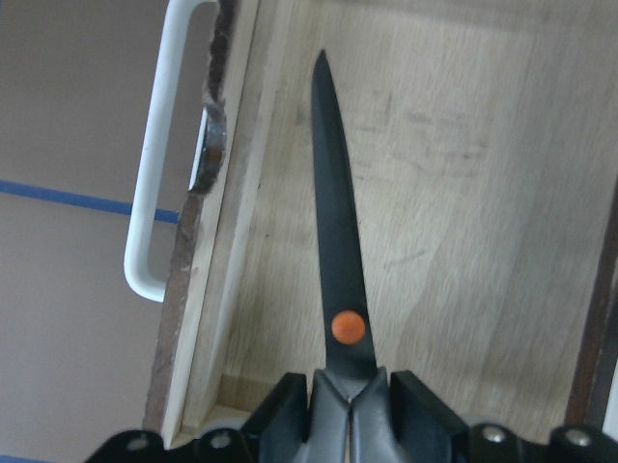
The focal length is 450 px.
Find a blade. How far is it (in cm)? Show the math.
Position in the image: (352, 361)
Opposite edges: (316, 218), (355, 213)
Size in pixels = sqrt((355 - 316)^2 + (218 - 213)^2) = 39 px
Physical size ≈ 1.3 cm
Depth = focal length * physical size / size in pixels = 450 * 1.3 / 39 = 15.0 cm
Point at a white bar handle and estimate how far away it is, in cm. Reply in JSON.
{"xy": [151, 288], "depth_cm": 23.8}
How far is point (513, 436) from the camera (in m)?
0.11
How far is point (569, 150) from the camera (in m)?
0.25
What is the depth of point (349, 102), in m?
0.26
